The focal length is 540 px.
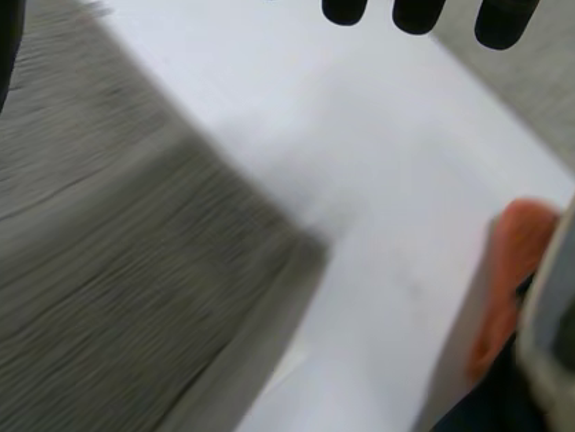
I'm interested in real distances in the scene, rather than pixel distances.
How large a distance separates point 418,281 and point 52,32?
23.9 cm

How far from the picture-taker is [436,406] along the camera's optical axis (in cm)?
26.9

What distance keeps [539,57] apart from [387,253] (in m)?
0.39

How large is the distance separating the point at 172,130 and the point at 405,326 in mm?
157

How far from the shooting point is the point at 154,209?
235 mm

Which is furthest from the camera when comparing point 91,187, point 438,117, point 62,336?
point 438,117

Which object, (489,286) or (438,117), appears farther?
(438,117)

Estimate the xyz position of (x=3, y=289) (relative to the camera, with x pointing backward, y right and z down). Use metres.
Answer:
(-0.177, -0.097, 0.025)

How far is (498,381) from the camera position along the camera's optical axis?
231mm

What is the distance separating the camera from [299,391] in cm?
22.6

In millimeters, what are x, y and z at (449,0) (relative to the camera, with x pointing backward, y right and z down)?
(-598, 174, -234)

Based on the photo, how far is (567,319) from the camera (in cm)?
22.1

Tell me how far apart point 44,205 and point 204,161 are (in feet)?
0.29

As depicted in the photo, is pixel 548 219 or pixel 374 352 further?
pixel 548 219

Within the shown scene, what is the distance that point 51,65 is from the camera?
0.25 m

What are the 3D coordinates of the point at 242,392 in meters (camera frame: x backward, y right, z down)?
(-0.210, -0.018, 0.069)

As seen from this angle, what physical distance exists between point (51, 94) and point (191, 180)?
0.07m

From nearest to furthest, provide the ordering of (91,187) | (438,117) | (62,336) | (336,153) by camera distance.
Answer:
(62,336), (91,187), (336,153), (438,117)

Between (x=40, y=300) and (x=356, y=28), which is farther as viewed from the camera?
(x=356, y=28)

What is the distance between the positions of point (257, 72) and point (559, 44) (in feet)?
1.25

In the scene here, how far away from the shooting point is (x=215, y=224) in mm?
251

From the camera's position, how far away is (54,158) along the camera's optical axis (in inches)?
8.62

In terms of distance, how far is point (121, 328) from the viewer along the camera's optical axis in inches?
7.68
